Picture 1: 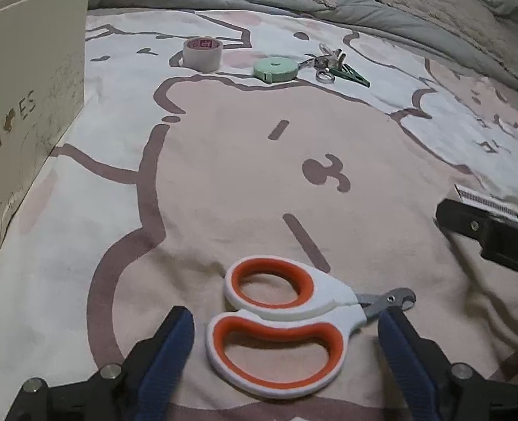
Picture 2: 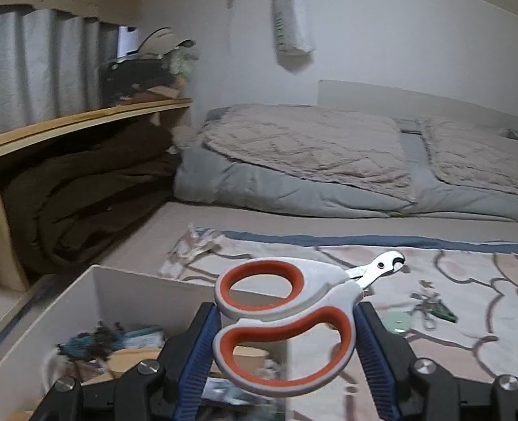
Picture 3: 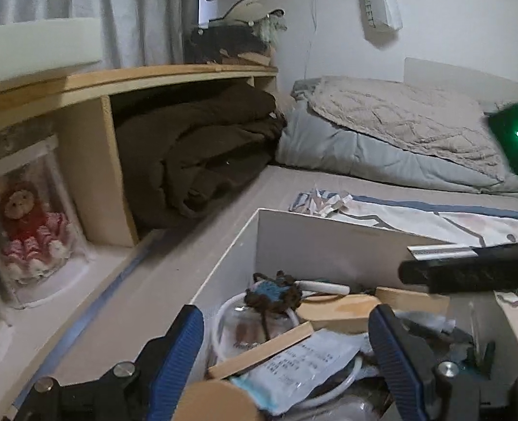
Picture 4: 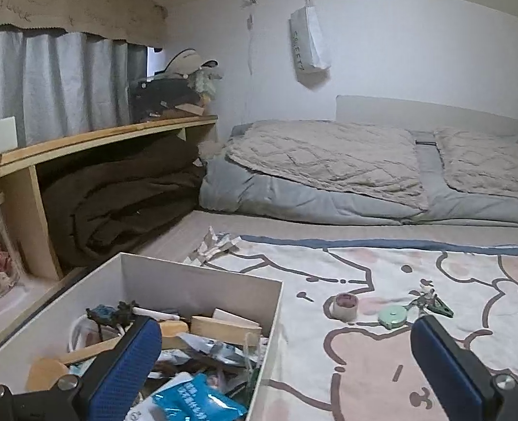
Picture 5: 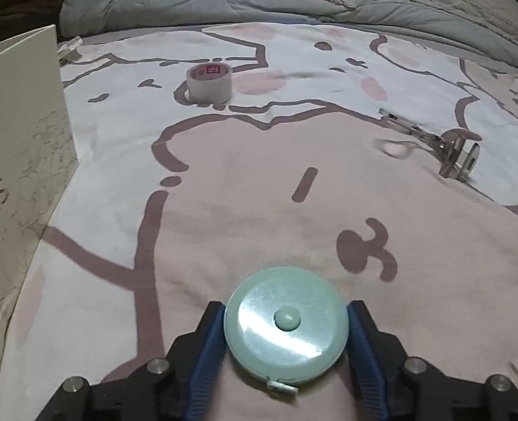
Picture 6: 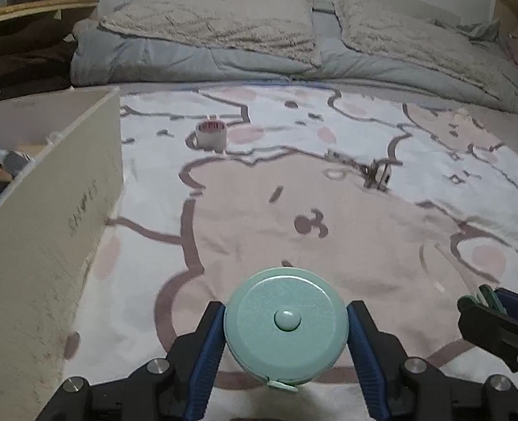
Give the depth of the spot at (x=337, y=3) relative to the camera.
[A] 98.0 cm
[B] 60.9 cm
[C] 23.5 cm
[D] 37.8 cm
A
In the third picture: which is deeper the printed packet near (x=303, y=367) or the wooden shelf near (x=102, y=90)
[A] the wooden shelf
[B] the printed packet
A
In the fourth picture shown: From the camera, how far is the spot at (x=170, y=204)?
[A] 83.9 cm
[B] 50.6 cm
A
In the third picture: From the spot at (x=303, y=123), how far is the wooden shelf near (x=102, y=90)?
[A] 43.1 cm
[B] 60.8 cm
B
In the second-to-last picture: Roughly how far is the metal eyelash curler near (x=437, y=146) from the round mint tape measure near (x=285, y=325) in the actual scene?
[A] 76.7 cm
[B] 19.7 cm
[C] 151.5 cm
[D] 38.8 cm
B
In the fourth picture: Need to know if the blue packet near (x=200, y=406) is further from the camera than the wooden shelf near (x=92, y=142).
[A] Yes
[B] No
B
